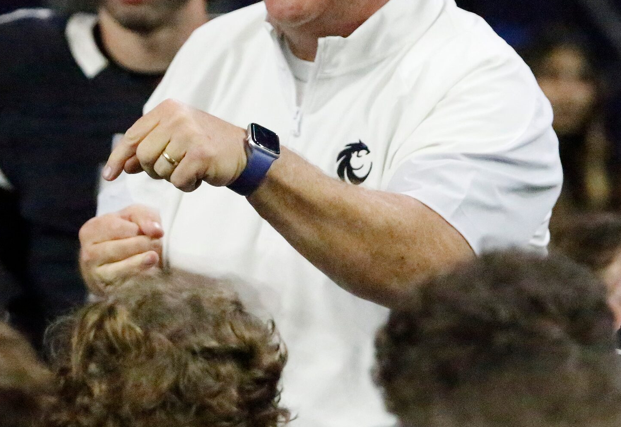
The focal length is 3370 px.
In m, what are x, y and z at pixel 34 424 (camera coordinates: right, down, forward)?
(-0.37, 0.28, 4.50)

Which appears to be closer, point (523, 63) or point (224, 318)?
point (224, 318)

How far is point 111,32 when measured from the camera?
27.1ft

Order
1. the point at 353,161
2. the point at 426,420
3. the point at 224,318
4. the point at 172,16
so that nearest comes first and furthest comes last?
the point at 426,420 → the point at 224,318 → the point at 353,161 → the point at 172,16

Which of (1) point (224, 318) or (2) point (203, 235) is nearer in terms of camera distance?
(1) point (224, 318)

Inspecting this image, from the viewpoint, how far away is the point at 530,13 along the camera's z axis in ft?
56.9

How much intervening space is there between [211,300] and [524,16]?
12.6 metres

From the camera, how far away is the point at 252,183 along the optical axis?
5.24 meters

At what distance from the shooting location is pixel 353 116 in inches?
234

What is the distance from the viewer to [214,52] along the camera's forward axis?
6.50m

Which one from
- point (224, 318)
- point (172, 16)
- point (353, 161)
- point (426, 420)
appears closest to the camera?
point (426, 420)

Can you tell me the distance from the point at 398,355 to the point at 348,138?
5.90 ft

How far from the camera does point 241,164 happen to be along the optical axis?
5.19 m

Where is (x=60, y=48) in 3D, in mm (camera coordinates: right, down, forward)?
(-619, -409, 8356)

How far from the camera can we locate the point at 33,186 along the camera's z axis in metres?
8.11

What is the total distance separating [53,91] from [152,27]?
34cm

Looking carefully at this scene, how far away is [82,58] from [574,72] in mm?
3996

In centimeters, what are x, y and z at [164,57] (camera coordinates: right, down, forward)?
(-35, -38, 815)

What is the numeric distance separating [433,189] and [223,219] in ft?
2.18

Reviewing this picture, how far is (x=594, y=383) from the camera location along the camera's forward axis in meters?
4.01

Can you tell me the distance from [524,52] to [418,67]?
7.01 m

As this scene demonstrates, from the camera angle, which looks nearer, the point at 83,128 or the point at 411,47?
the point at 411,47

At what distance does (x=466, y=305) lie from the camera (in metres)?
4.07
